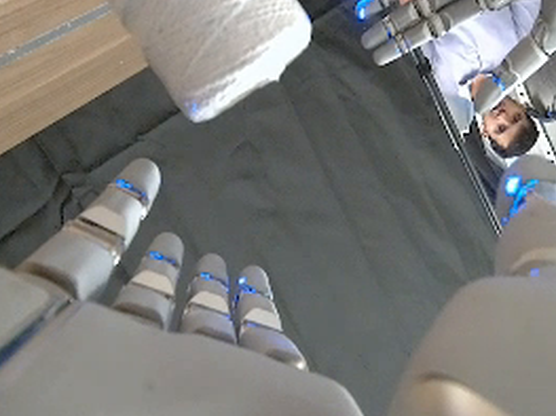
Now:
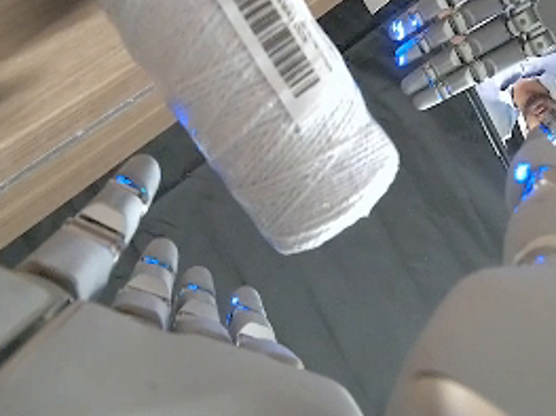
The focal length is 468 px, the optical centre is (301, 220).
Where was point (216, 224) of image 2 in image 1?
[169, 190]
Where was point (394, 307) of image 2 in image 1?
[347, 282]
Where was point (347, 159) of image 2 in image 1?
[254, 9]
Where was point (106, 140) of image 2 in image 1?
[45, 74]
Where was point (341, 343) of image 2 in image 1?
[293, 316]
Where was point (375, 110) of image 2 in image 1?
[334, 87]
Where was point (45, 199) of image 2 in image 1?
out of view
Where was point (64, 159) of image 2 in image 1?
out of view
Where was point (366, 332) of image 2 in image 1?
[319, 306]
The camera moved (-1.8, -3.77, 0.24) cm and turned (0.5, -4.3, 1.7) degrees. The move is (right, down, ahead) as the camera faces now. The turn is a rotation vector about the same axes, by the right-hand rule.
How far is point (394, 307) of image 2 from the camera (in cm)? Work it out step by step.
Same point in image 1: (347, 282)
Lens distortion: small, but non-square pixels can throw off triangulation
Depth ~ 91.7 cm
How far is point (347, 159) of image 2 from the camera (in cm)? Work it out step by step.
Same point in image 1: (254, 9)
Lens distortion: small, but non-square pixels can throw off triangulation
Depth ~ 13.1 cm
